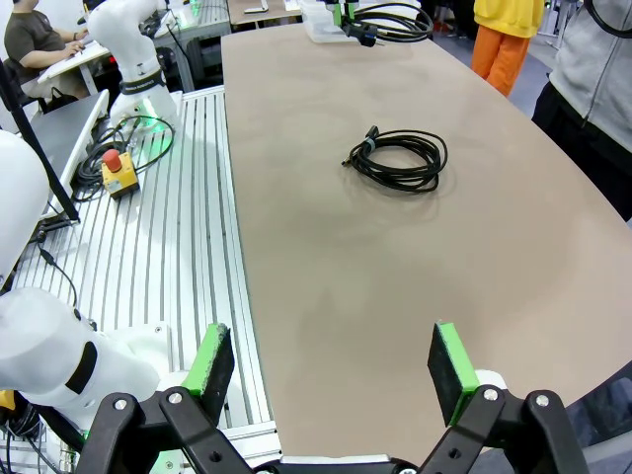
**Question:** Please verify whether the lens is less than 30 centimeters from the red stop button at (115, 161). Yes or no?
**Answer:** No

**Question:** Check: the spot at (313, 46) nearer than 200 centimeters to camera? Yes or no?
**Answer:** Yes

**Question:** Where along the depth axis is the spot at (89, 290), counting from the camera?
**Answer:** About 57.7 centimeters

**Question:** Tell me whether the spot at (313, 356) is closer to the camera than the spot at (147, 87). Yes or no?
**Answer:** Yes

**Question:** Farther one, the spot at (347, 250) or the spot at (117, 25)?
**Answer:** The spot at (117, 25)

